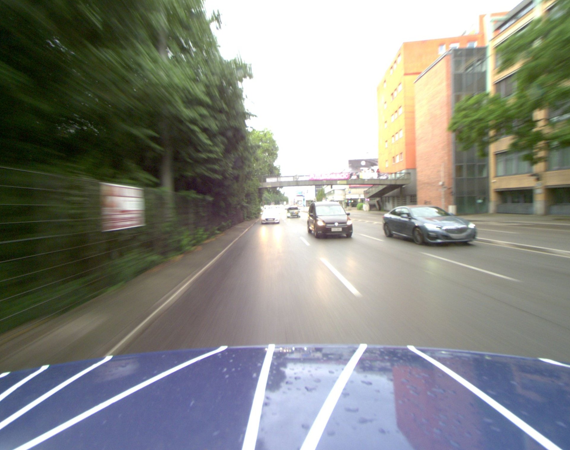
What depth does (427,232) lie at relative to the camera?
1057cm

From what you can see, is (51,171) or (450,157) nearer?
(51,171)

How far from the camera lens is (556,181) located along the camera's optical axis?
25.4 m

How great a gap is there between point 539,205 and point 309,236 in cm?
2588

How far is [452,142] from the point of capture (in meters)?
32.3

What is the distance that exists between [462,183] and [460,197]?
400 centimetres

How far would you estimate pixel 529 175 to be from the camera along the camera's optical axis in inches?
1100

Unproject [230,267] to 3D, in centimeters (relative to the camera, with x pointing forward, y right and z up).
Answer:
(776, -158, -120)

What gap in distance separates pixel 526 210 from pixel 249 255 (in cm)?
3242

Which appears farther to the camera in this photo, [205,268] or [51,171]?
[205,268]

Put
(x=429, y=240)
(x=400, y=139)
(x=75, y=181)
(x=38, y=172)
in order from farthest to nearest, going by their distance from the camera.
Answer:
(x=400, y=139) > (x=429, y=240) > (x=75, y=181) > (x=38, y=172)

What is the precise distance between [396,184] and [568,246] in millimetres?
36071

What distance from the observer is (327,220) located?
1390 centimetres

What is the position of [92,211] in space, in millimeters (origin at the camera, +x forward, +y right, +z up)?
(5199, -3826, 264)

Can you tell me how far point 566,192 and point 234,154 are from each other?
30.6 metres

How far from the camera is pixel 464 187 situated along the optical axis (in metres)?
32.7

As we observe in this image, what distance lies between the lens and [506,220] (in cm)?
2390

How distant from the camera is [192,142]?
7.32 meters

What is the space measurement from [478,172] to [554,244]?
2671 centimetres

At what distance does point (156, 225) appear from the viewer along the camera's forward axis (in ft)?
25.5

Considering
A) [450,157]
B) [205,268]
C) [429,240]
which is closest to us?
[205,268]

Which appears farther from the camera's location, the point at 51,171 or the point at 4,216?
the point at 51,171

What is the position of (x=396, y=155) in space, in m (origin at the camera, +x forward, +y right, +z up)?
(49.86, 20.18, 12.78)
